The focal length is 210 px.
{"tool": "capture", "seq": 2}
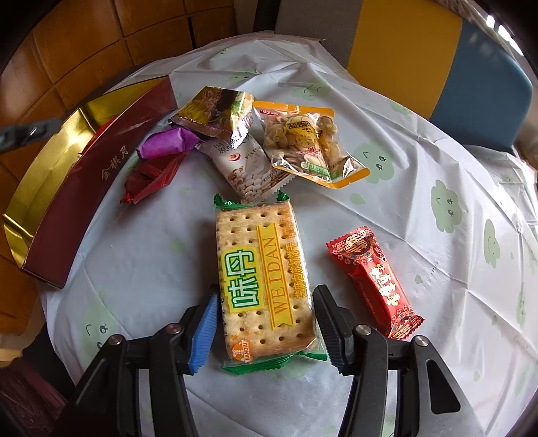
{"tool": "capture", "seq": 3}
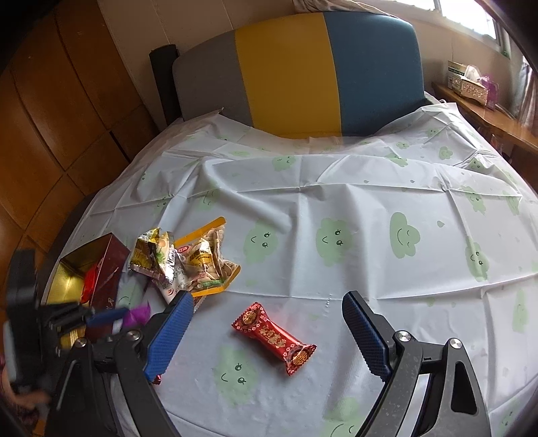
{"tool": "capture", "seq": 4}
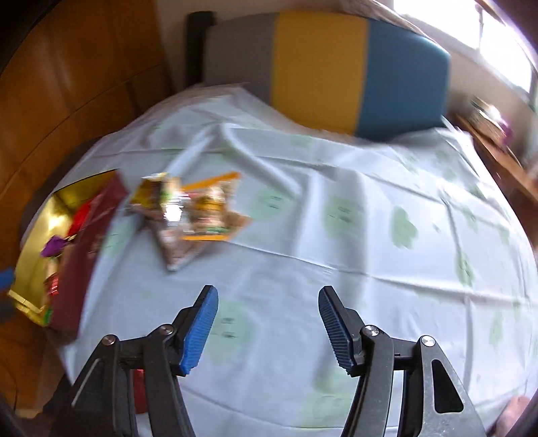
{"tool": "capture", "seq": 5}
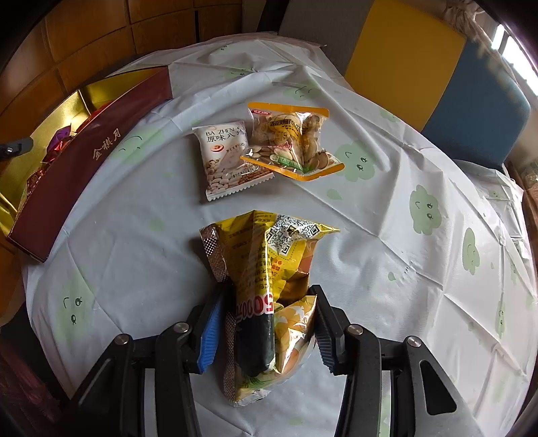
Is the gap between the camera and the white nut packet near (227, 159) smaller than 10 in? Yep.
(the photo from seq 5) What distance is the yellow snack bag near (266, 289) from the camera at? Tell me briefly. It's about 3.5 in away.
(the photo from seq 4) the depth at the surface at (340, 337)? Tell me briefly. About 3.1 in from the camera.
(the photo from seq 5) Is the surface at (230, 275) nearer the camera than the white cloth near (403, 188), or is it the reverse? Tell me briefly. It's the surface at (230, 275).
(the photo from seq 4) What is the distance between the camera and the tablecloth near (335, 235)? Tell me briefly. About 9.2 in from the camera.
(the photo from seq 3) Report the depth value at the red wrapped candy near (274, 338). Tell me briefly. 6.9 in from the camera.
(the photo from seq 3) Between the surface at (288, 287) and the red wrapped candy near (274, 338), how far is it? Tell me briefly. It's about 2.4 in.
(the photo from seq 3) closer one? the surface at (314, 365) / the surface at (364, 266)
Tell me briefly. The surface at (314, 365) is nearer.
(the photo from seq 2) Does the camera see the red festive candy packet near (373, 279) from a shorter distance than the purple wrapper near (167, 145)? Yep.
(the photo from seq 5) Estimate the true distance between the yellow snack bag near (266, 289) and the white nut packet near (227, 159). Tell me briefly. ~4.1 in
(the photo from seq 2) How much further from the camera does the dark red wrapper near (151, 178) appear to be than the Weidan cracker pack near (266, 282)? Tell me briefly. About 0.8 in further away.
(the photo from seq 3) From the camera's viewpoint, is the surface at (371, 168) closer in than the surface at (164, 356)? Nope.
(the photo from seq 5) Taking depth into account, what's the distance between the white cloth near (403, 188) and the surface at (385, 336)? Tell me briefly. About 5.7 in.
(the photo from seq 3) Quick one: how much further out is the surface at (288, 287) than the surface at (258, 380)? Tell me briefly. The gap is 2.2 in.
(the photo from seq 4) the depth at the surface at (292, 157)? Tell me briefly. 12.6 in, roughly.
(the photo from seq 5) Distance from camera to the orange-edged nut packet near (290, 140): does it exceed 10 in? Nope.
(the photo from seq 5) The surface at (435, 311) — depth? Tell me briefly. Looks like 4.9 in.
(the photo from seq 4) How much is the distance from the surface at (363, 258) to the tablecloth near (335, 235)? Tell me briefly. They're about 1.7 in apart.
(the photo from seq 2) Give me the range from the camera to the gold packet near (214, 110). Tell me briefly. Roughly 6.3 in from the viewpoint.
